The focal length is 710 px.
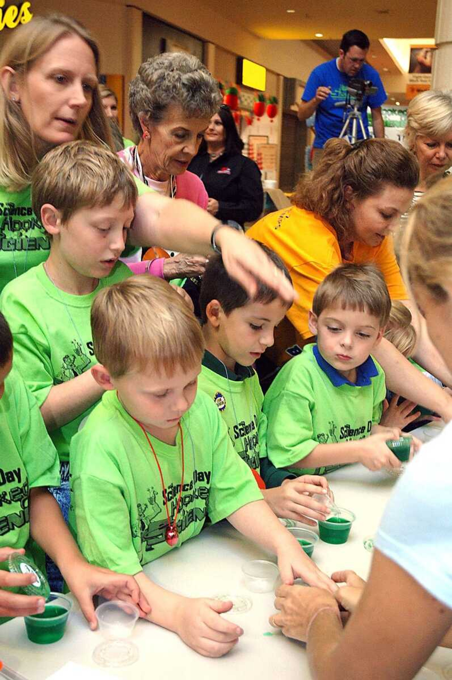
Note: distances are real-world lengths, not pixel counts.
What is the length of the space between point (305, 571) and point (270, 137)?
1573 centimetres

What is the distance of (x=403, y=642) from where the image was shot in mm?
854

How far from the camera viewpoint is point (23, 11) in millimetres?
6914

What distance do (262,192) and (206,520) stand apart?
3.94 metres

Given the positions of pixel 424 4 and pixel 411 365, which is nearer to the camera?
pixel 411 365

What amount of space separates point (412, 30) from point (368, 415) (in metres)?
12.6

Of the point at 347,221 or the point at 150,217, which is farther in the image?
the point at 347,221

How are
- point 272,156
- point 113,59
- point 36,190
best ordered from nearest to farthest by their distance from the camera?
point 36,190
point 113,59
point 272,156

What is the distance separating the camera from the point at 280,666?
1.20 metres

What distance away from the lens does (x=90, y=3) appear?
926 cm

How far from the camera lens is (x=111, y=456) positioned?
1.43 metres

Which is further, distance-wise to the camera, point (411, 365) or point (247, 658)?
point (411, 365)

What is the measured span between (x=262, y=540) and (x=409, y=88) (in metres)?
15.0

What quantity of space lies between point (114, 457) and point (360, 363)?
3.29 ft

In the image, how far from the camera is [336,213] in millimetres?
2654

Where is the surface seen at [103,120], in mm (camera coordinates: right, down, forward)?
(-355, -637, 2074)

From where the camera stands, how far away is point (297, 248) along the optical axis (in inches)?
102

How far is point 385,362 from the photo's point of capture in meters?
2.42

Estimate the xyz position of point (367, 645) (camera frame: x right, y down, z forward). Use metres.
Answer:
(0.18, 0.38, 0.89)

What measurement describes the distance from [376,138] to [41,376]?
2.02m

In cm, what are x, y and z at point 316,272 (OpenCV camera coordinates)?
(32, -24, 255)

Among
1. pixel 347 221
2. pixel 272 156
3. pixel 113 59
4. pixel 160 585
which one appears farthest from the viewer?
pixel 272 156

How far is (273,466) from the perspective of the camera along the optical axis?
2053 mm
